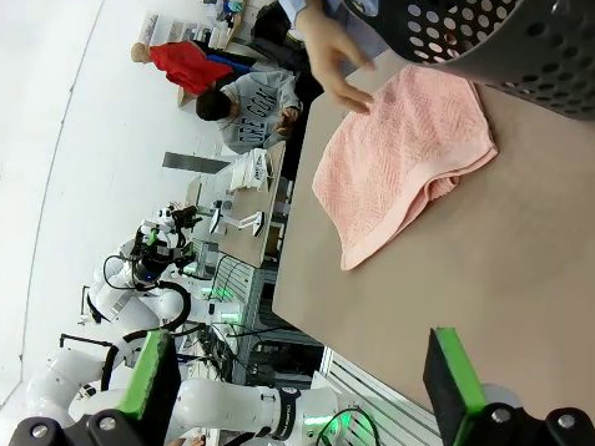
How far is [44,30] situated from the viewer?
391.9 centimetres

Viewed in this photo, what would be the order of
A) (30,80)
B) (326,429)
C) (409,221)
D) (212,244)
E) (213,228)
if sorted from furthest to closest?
1. (30,80)
2. (212,244)
3. (213,228)
4. (326,429)
5. (409,221)

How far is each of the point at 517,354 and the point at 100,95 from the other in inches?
182.63

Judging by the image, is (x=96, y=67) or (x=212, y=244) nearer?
(x=212, y=244)

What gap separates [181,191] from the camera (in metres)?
4.590

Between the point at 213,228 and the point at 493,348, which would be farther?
the point at 213,228

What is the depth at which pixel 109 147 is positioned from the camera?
168.62 inches

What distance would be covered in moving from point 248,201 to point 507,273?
2.021 metres

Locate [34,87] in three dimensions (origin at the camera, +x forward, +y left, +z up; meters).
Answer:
(3.937, 2.695, 1.374)

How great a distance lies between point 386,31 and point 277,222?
174.1 centimetres

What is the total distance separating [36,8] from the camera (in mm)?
3858

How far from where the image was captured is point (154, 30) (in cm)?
436.8

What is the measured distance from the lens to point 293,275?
1096mm

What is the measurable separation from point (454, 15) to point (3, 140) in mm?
4700

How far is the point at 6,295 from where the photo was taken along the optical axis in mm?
3948

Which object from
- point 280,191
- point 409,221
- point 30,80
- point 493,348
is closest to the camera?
point 493,348

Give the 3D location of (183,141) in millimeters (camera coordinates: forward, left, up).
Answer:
(4566, 1185, 851)

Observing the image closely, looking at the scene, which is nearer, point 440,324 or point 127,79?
point 440,324

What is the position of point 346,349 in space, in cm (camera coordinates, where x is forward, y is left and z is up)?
(77.5, -8.6, -22.4)

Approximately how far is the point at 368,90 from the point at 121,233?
4007 mm

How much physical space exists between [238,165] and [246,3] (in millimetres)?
2553

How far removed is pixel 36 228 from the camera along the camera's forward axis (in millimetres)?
4047

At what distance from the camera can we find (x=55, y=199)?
13.474ft
